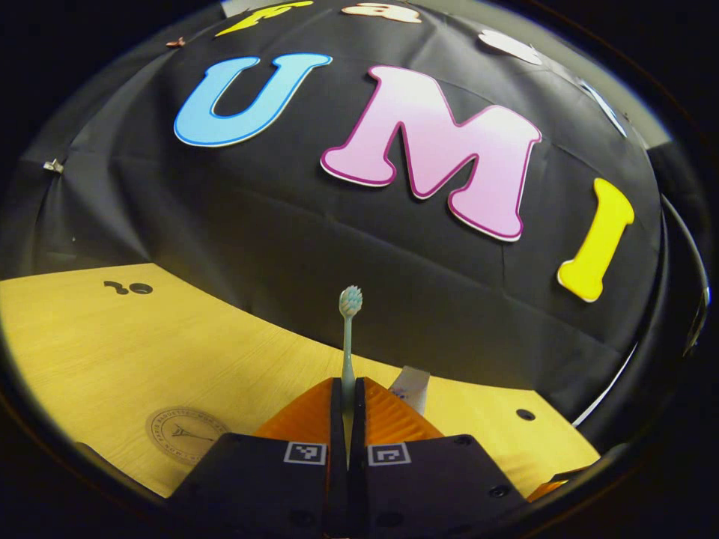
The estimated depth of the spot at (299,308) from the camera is 16.9 inches.
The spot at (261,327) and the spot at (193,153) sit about 17.0 inches from each other.
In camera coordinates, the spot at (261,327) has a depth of 16.4 inches.
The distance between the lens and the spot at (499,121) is 12.3 inches.
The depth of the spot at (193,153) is 13.6 inches.
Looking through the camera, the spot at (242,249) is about 15.9 inches away.
